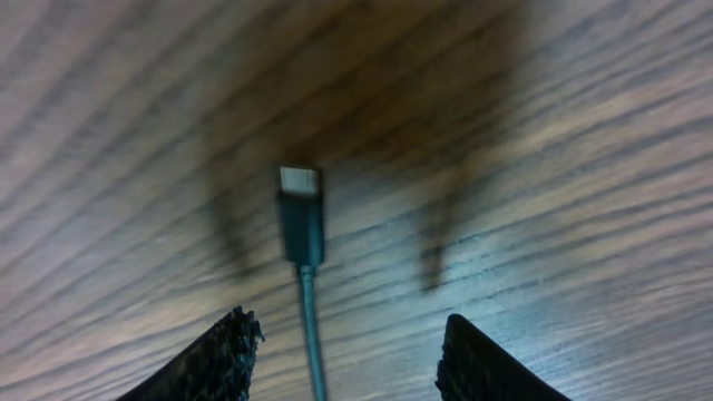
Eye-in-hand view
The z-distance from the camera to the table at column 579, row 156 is 0.09 m.
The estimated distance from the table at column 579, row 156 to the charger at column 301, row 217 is 0.07 m.
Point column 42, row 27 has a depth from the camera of 0.08 m.
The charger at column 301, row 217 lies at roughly 0.09 m from the camera.
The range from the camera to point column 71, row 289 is 0.11 m.
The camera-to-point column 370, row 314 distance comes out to 0.11 m.
